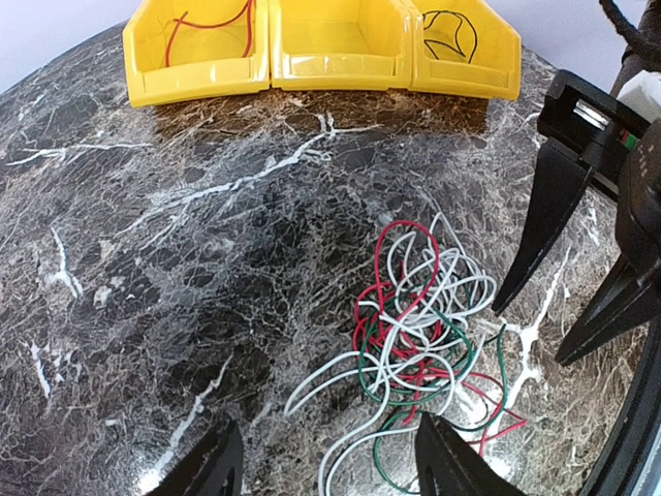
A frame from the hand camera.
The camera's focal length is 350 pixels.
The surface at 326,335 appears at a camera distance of 21 cm.
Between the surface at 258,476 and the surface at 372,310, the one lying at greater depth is the surface at 372,310.
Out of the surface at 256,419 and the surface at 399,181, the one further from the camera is the surface at 399,181.
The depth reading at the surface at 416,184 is 26 cm.
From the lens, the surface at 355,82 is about 27 cm away.
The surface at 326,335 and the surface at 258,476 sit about 9 cm from each other.
